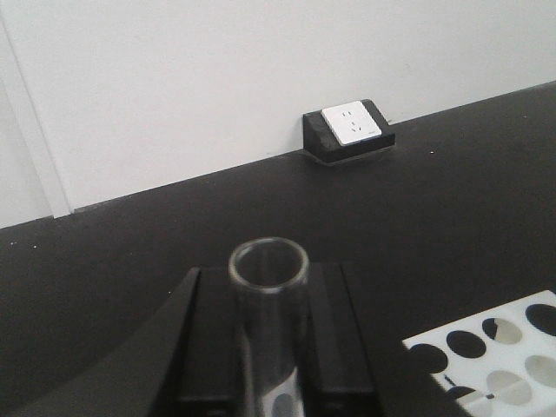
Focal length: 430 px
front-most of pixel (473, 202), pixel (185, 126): pixel (473, 202)
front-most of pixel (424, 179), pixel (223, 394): pixel (223, 394)
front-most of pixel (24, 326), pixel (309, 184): pixel (24, 326)
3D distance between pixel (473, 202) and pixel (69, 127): 58 cm
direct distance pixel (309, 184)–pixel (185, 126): 22 cm
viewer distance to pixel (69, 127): 63 cm
